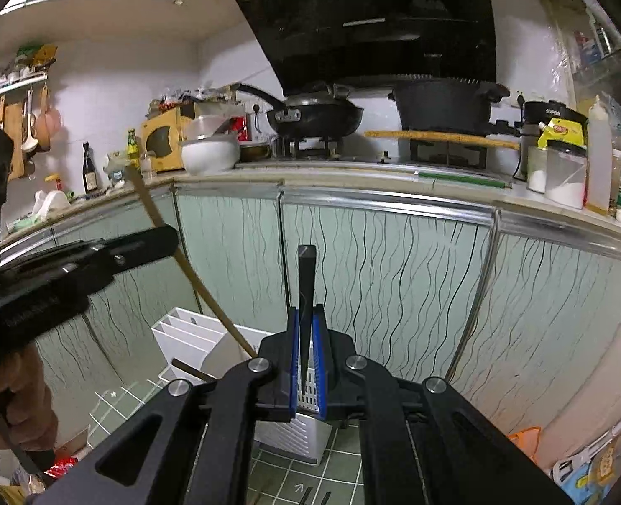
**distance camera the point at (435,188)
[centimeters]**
approximately 39.5 cm

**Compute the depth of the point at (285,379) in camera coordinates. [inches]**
approximately 3.0 in

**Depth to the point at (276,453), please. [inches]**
approximately 11.2 in

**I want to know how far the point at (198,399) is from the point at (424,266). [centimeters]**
approximately 46.3 cm

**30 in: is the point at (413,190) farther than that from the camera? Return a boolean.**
false

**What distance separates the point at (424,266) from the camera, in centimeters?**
approximately 45.4 cm

